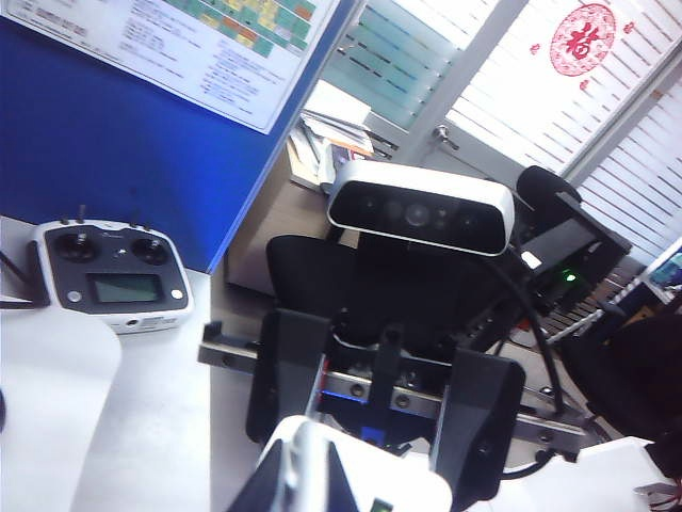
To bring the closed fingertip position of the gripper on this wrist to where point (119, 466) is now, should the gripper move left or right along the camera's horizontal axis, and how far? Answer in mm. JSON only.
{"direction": "left", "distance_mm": 204}

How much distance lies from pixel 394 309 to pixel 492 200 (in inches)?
2.71

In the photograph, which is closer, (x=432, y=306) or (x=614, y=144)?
(x=432, y=306)

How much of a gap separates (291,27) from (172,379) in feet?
1.380

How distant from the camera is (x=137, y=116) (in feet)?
1.855

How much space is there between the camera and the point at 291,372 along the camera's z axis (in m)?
0.189

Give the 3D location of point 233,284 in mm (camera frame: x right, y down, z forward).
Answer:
(-438, 102, 1820)

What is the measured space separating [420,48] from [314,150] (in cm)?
56.8

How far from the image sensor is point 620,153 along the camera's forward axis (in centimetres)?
223.7

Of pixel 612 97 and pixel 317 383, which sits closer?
pixel 317 383

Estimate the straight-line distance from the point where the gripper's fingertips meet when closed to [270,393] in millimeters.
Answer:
107

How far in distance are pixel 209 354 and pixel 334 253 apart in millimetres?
1410

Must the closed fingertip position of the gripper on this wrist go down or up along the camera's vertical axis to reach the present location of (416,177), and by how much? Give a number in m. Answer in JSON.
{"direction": "up", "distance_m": 0.070}

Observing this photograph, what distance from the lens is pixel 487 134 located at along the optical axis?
2.092 meters

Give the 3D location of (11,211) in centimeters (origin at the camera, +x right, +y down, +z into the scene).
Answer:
(-42.0, -5.6, 60.1)

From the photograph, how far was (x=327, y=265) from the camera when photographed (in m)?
1.547

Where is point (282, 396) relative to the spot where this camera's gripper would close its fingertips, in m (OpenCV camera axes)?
(-0.016, 0.014, 0.086)

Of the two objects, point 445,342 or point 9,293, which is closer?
point 445,342

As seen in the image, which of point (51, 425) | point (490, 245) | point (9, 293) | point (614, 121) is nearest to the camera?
point (490, 245)

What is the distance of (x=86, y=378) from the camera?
0.449 meters

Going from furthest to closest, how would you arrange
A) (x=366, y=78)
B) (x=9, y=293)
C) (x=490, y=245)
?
(x=366, y=78), (x=9, y=293), (x=490, y=245)

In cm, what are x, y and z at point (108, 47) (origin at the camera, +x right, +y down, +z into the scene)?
(-25.6, -22.1, 51.3)

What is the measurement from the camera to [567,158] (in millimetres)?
2241

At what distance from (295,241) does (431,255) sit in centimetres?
136.8

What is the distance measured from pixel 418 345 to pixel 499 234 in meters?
0.066

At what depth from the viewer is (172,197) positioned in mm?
641

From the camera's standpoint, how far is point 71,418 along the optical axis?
1.362ft
